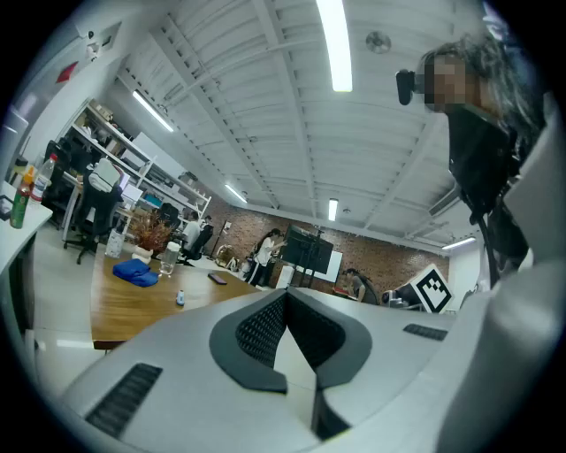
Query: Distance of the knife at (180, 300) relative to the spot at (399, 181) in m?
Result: approx. 3.04 m
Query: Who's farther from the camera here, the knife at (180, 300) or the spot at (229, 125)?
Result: the spot at (229, 125)
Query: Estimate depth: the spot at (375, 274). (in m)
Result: approx. 3.50 m
